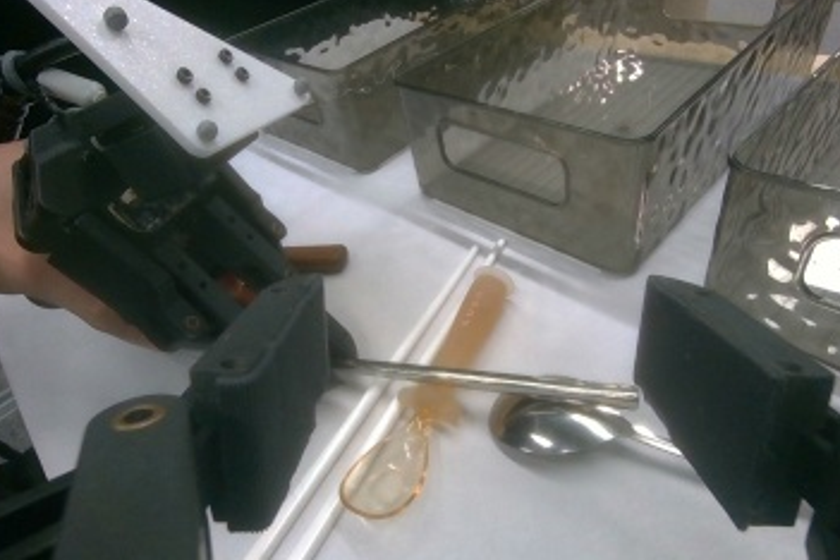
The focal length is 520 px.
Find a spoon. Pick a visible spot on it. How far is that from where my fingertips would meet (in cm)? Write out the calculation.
Where the fingertips would meet: pixel (476, 304), depth ≈ 11.2 cm
Spoon: pixel (539, 427), depth ≈ 20.2 cm
Forward = object depth − fingertip depth = 20.2 − 11.2 = 9.0 cm
Right of the fingertips ≈ 3.2 cm
Down from the fingertips ≈ 5.3 cm
Total distance = √(forward² + right² + down²) = √(9.0² + 3.2² + 5.3²) = 10.9 cm
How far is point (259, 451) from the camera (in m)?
0.069
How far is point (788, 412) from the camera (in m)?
0.068
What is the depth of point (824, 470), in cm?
6.6
